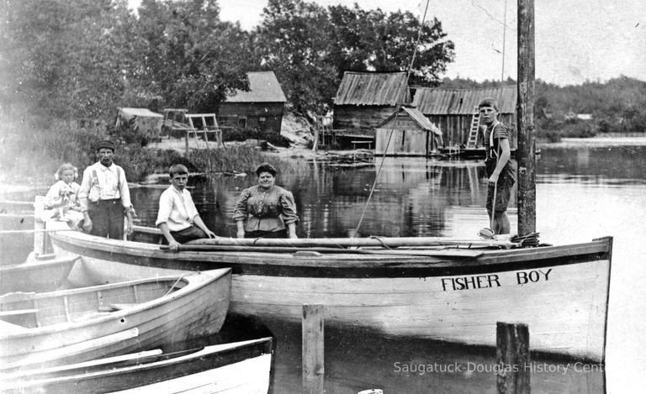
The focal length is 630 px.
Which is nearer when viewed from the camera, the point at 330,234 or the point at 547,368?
the point at 547,368

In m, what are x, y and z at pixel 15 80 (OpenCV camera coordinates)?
(-9.80, -3.73, 20.16)

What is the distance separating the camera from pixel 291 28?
37.1 meters

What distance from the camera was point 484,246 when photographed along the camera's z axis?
6320 millimetres

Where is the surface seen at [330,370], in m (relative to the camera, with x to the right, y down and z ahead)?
(0.08, 1.74, 6.35)

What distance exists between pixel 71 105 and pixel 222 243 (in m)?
17.7

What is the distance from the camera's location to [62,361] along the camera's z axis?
16.2 feet

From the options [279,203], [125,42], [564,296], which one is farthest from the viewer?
[125,42]

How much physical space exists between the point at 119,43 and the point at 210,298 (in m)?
26.1

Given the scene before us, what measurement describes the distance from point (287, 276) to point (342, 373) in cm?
111

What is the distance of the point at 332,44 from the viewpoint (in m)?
37.5

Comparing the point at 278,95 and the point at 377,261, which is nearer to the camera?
the point at 377,261

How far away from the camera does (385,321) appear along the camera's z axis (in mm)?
6371

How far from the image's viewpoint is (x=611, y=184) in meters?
21.6

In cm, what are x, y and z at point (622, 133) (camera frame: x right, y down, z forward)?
(1744, -367, 3678)

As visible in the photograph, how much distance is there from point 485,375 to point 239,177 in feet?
62.6

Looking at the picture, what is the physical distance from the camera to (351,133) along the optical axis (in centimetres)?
3769

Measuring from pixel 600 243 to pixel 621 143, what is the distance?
35941 millimetres

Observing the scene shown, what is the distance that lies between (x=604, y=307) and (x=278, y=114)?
118 feet

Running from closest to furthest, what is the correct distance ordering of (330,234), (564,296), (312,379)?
(312,379), (564,296), (330,234)

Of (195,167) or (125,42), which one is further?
(125,42)

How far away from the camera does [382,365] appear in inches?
253

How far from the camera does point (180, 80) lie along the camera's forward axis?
107 ft
